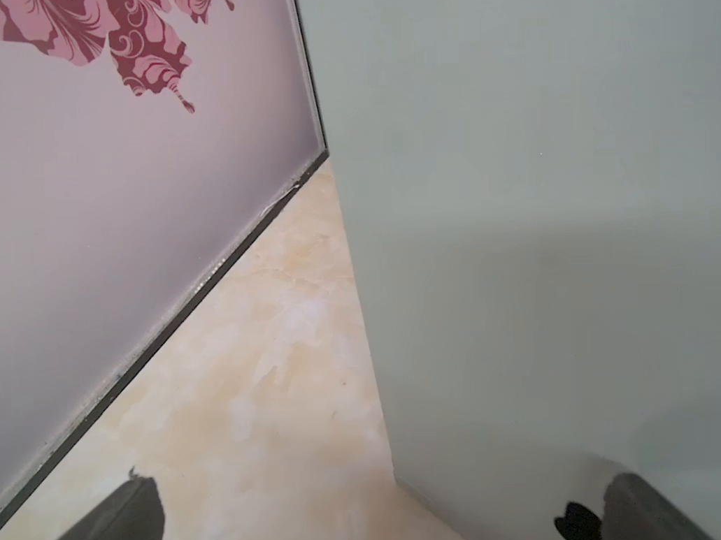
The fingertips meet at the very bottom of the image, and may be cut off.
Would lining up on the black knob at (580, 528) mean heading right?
yes
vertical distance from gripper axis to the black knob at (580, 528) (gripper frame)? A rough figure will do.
3 cm down
